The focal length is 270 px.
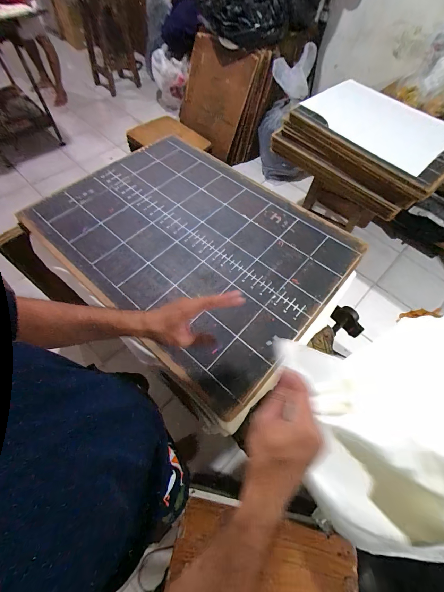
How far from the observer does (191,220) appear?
0.78 metres

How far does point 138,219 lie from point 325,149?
1.13 meters

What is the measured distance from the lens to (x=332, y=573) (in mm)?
680

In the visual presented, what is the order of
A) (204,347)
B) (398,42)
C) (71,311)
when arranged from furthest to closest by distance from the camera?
(398,42), (204,347), (71,311)

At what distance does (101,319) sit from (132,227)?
387 millimetres

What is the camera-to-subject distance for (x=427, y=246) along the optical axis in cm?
196.7

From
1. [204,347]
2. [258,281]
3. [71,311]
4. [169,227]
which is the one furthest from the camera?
[169,227]

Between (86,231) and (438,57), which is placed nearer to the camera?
(86,231)

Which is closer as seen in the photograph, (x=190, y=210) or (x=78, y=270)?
(x=78, y=270)

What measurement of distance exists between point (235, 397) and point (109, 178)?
73.6 cm

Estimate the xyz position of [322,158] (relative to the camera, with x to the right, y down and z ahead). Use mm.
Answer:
(541, -742, 1455)

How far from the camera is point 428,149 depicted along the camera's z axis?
4.916ft

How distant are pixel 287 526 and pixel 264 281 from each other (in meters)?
0.67

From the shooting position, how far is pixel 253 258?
709 mm

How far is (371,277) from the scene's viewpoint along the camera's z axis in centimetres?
216.2

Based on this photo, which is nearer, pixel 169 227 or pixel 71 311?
pixel 71 311

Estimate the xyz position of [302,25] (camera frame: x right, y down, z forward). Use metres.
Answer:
(0.580, -1.947, 1.936)

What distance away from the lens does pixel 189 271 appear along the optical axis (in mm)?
683

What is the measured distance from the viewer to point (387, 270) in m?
2.11

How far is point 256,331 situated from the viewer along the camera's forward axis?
60.8 centimetres

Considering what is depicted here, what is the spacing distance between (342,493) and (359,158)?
53.34 inches

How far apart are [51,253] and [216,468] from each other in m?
1.18

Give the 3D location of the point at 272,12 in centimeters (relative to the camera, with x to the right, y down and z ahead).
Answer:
(32.5, -183.7, 174.7)
